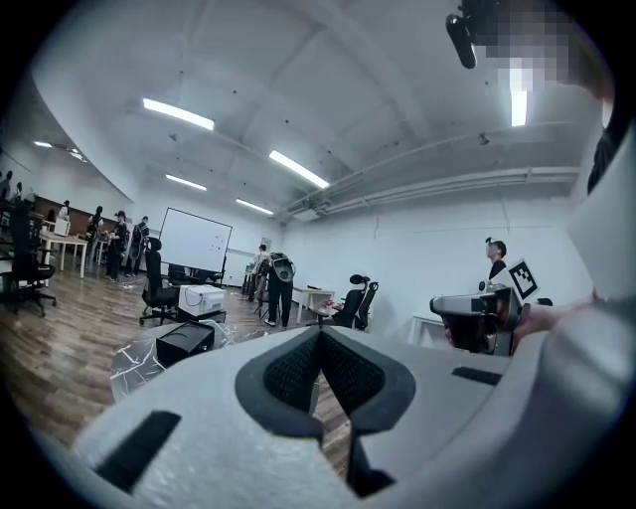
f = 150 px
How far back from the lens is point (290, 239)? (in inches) 234.4 in.
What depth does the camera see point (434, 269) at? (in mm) 2224 mm.
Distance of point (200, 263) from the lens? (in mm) 2255 mm.
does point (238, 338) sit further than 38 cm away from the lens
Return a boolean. True
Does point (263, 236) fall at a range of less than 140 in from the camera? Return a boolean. False
